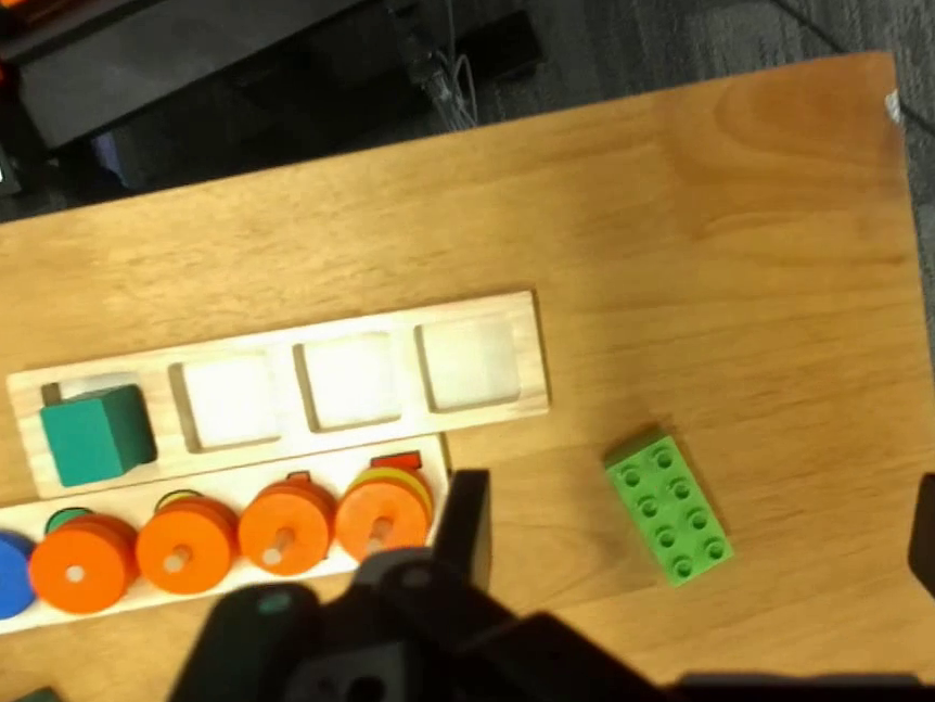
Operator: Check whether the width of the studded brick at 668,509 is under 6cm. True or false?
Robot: true
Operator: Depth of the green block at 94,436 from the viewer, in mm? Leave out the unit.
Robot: 303
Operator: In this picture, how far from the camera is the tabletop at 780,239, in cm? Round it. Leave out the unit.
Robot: 35
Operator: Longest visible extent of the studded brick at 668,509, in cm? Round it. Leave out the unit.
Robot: 7
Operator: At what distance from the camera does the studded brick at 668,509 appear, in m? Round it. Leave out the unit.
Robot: 0.35
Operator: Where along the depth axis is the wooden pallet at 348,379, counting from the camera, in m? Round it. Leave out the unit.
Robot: 0.34
